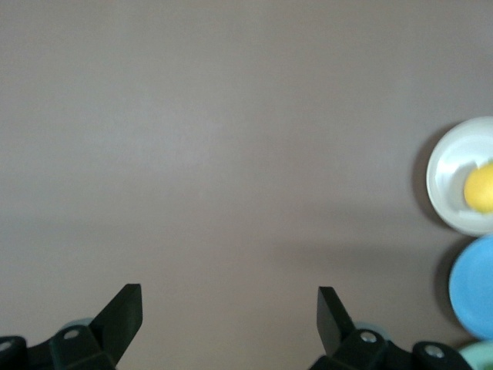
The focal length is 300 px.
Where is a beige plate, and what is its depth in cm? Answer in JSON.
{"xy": [451, 181], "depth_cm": 52.0}
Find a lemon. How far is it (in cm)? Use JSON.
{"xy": [481, 188], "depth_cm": 48.7}
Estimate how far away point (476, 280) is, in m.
0.530
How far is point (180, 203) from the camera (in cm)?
55.1
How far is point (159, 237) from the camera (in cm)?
55.7
